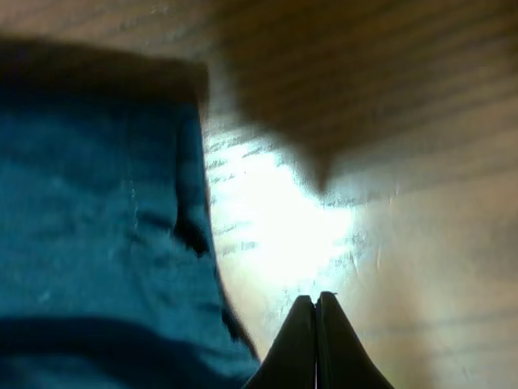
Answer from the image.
Lining my fingers up with the navy fabric at pixel (98,314) takes a sideways move of 8.6 cm to the left.
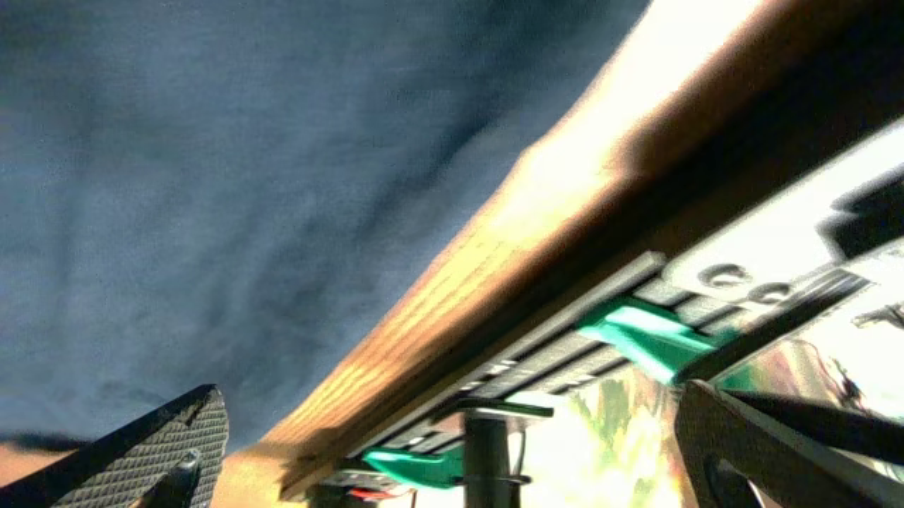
Lining my fingers up with the navy fabric at pixel (259,147) takes a sideways move of 4.5 cm to the left.
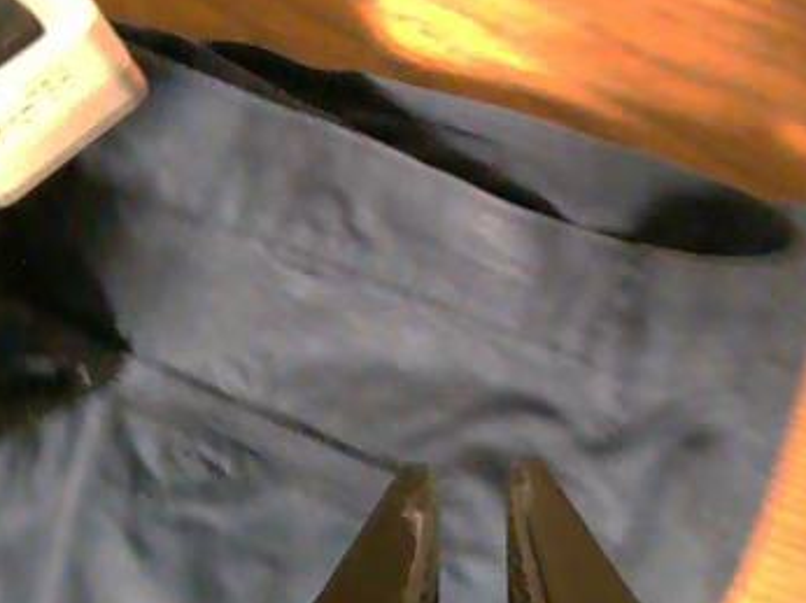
Lining my fingers up with the fabric at pixel (404,280) takes a sideways move of 2.2 cm to the left.
